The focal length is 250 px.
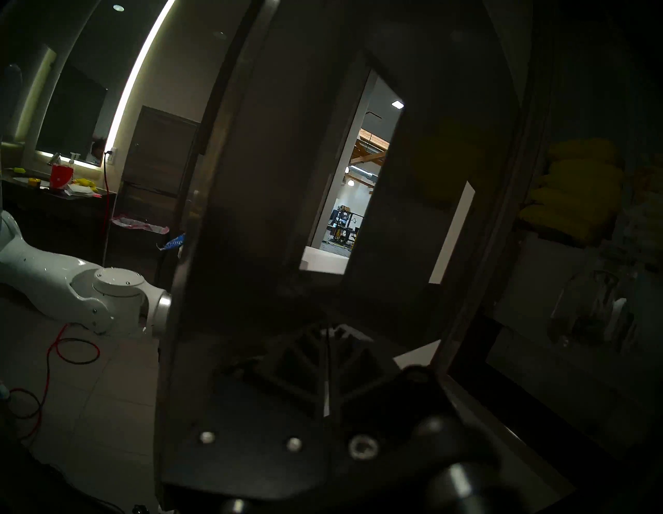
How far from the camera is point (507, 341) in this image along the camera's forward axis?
23.3cm

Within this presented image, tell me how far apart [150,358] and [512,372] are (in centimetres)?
181.2

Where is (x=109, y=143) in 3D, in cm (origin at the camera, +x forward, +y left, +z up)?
(139.8, 143.2, 73.6)

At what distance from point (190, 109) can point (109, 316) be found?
5.580 feet

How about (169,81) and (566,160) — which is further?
(169,81)

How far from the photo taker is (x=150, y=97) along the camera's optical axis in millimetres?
1415

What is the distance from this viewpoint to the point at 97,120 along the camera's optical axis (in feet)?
6.664

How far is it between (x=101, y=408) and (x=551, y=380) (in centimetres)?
158.3

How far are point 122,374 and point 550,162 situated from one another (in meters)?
1.839

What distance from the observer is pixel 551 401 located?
0.577 feet

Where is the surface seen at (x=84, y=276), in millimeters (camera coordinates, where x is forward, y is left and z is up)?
(315, 360, -32)

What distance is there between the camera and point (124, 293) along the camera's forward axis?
0.324 m

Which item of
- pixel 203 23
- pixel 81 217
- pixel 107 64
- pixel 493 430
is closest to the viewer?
pixel 493 430

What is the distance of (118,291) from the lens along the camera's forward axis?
318mm

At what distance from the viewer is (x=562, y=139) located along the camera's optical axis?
0.732 feet

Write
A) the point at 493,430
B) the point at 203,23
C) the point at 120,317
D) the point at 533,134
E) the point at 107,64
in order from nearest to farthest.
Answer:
the point at 493,430
the point at 533,134
the point at 120,317
the point at 203,23
the point at 107,64

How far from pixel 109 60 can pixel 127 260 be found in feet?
6.687

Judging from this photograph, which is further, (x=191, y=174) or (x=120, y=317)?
(x=191, y=174)

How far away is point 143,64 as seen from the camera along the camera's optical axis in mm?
1320

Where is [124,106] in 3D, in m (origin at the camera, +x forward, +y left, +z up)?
(1.364, 1.322, 0.965)

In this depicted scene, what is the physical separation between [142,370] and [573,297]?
1.792m

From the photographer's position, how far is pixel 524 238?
245 mm

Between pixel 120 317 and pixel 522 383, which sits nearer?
pixel 522 383
